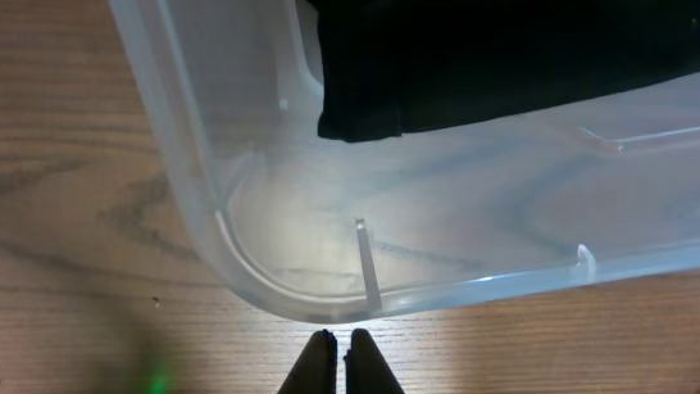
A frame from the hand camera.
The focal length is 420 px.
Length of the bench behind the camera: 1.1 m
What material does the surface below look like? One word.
Wood

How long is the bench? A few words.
1.1 m

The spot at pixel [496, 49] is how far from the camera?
About 186 millimeters from the camera.

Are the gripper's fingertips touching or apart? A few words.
Slightly apart

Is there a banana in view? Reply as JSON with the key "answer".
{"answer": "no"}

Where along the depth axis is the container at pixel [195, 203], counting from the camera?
I'd estimate 215 millimeters.

